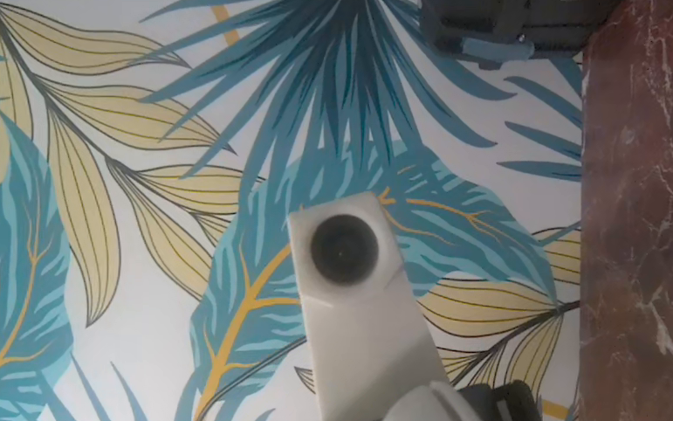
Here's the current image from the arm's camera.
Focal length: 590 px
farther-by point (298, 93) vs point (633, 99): 26.3 centimetres.
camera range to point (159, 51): 78.0 centimetres.
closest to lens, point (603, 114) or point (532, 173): Point (603, 114).
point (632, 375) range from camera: 46.6 centimetres.
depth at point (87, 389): 74.9 centimetres.
